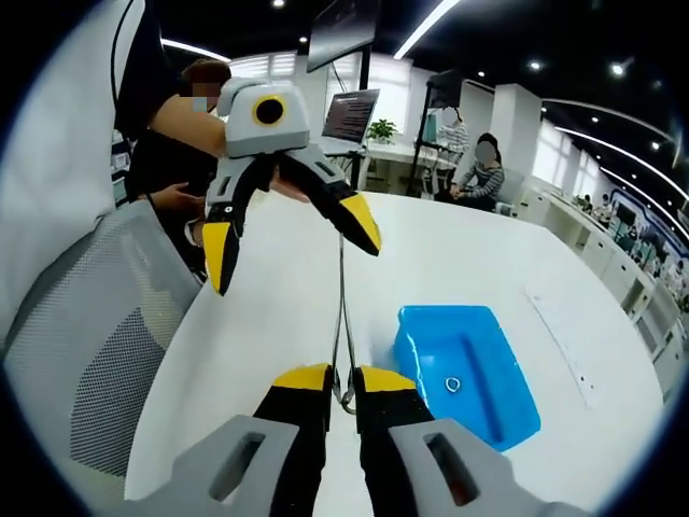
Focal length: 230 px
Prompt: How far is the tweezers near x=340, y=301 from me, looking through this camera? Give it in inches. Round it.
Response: 11

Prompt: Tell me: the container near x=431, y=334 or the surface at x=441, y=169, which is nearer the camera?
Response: container near x=431, y=334

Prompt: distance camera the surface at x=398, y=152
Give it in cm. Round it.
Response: 203

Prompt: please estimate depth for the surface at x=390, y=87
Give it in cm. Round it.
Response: 322

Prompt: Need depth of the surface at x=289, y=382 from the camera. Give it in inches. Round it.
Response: 3

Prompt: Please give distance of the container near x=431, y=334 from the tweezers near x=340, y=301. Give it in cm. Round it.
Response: 12

